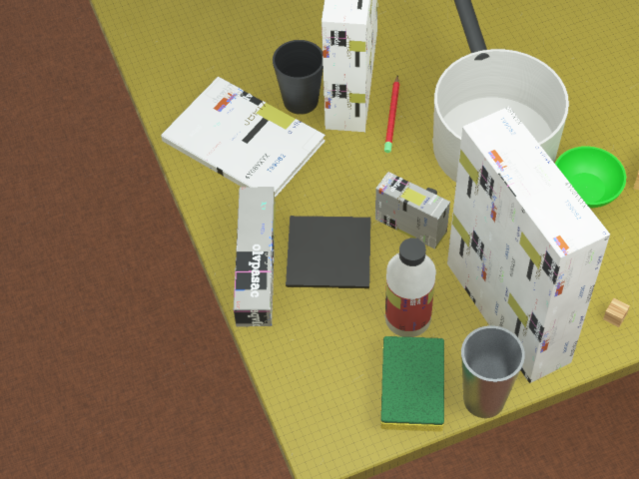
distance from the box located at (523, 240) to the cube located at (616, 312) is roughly 0.25 metres
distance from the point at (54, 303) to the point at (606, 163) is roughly 1.19 metres
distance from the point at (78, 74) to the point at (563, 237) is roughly 1.68 metres
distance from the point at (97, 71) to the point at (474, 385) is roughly 1.57 metres
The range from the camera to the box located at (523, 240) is 1.33 metres.
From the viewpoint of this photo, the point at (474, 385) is 1.39 metres away.
